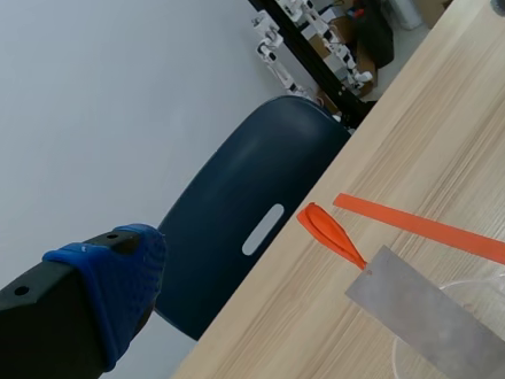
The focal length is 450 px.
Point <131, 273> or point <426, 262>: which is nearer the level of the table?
It's point <426, 262>.
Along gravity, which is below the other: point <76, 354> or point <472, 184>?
It's point <472, 184>.
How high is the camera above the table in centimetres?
The camera is at 33.8 cm.
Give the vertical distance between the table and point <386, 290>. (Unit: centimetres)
It's 11.2 cm up.
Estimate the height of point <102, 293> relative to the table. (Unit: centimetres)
Its height is 30.6 cm.
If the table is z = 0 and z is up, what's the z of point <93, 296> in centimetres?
It's 30.8 cm up.
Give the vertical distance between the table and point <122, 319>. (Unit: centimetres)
Its height is 29.8 cm.
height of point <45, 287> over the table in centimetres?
Its height is 31.8 cm.
